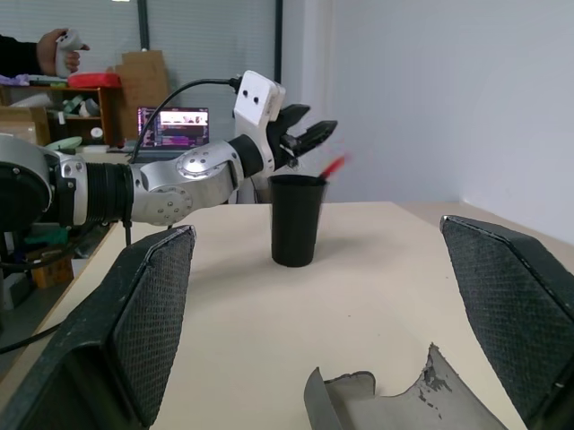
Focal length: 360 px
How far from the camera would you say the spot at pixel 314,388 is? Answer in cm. The spot at pixel 314,388 sits about 24.6 cm away.
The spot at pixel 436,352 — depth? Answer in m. 0.271 m or so.
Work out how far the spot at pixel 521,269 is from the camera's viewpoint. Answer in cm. Looks like 6.9 cm.
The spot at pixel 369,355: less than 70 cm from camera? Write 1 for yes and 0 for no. 1
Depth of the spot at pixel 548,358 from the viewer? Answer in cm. It's roughly 6.2 cm from the lens.
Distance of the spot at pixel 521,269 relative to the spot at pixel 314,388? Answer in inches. approx 8.3 in
